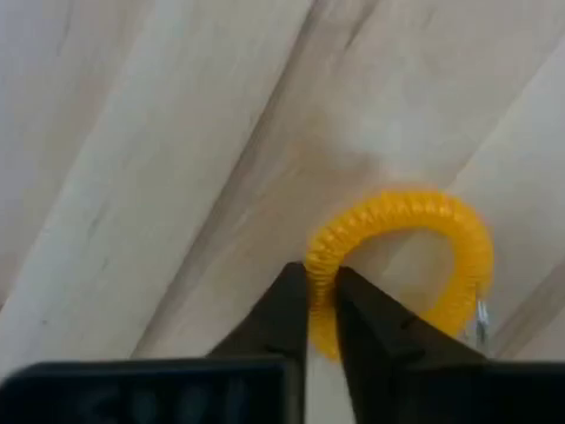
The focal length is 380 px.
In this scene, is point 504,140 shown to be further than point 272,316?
Yes

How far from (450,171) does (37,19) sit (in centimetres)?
10.5

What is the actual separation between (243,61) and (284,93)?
1.2 cm

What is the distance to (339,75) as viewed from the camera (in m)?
0.091

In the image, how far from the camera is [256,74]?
0.297 ft

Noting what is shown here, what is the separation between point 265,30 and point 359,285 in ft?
0.208

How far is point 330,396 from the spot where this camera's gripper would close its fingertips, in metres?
0.039

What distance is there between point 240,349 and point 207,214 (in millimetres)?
46

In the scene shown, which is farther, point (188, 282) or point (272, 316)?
point (188, 282)

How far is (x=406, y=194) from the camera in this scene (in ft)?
0.318

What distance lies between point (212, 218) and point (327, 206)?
30mm

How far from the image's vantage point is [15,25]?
86 millimetres

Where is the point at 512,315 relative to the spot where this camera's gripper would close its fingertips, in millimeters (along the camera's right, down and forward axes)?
(57, 11, 3)

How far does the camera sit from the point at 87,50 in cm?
8.8

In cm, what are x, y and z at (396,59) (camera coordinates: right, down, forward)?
(2.7, -3.6, 9.0)

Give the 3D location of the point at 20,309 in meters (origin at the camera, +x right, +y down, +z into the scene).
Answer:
(-0.073, 0.027, 0.106)

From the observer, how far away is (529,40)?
9.0 cm

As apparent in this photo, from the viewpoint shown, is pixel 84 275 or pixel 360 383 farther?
pixel 84 275

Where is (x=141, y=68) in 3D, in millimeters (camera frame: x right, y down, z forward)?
(-33, -33, 89)

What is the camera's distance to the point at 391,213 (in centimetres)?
9.6

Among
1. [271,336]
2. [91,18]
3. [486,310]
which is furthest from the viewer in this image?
[486,310]

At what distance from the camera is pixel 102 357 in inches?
4.39

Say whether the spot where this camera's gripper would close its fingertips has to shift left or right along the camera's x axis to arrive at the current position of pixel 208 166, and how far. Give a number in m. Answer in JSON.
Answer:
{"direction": "left", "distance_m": 0.031}

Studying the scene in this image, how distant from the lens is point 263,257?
104 millimetres

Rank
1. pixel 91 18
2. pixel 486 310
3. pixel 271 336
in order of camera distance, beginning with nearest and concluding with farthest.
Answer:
pixel 271 336 < pixel 91 18 < pixel 486 310

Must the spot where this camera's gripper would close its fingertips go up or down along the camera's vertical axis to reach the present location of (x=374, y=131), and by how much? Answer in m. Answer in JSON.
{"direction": "up", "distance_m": 0.040}

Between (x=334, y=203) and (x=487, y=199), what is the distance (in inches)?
1.65
